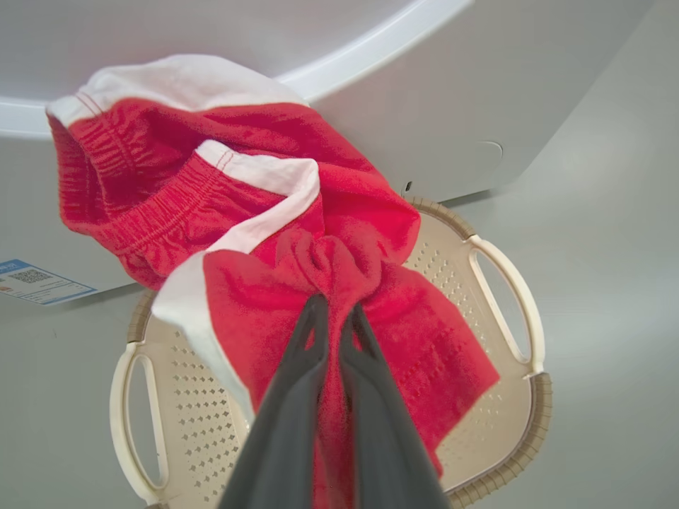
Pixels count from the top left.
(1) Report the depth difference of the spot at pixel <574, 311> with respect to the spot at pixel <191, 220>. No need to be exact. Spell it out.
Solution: twenty-five centimetres
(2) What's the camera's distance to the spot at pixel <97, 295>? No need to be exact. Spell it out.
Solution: thirty-nine centimetres
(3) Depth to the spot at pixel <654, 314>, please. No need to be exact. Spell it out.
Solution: forty centimetres
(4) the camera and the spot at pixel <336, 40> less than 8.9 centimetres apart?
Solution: no
